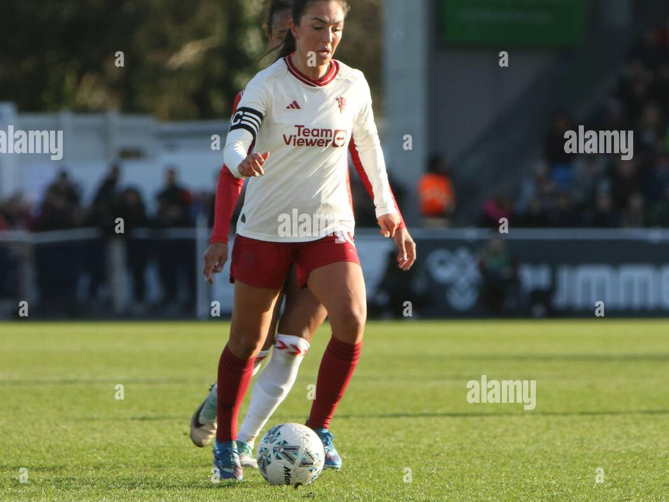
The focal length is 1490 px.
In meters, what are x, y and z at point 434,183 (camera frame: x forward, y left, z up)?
(25.45, -1.71, 1.15)

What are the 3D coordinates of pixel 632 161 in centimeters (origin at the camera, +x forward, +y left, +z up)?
(2685, -537, 161)

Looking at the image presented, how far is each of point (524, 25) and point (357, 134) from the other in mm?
23366

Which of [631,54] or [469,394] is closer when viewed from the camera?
[469,394]

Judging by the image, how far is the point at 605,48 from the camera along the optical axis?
31714 mm

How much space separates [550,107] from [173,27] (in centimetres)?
2143

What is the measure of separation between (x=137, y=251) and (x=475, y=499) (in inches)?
670

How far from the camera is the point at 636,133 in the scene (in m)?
28.0

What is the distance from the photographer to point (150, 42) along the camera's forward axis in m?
48.1

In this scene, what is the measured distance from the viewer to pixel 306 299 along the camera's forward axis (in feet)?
23.6

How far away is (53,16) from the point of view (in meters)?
47.3

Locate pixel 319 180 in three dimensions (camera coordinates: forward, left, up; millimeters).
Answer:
(6782, 70, 322)

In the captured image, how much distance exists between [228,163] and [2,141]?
936 inches

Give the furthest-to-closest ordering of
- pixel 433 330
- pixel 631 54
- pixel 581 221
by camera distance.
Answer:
1. pixel 631 54
2. pixel 581 221
3. pixel 433 330

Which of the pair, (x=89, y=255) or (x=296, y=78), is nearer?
(x=296, y=78)

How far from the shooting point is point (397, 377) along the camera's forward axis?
12.6 m

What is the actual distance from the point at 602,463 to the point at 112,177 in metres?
17.9

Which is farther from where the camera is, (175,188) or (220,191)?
(175,188)

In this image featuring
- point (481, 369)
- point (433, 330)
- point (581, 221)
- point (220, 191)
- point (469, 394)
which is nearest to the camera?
point (220, 191)

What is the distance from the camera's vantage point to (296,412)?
9.83 m

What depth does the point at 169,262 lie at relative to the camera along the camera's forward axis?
74.8 ft

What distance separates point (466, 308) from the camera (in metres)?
22.8

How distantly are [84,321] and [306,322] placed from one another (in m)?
15.4
